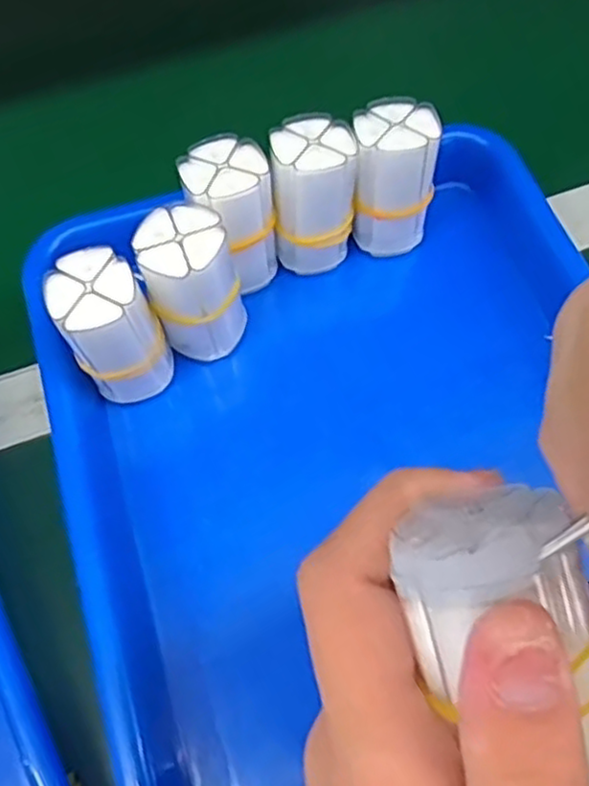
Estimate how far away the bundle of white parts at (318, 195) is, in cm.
32.7
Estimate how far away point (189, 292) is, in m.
0.283
